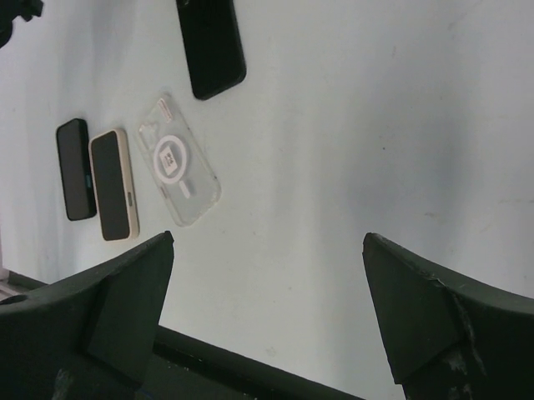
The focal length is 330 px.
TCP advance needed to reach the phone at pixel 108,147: 25 cm
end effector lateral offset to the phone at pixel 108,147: 22 cm left
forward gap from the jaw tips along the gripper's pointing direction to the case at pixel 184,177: 17 cm
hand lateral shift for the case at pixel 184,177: 10 cm left
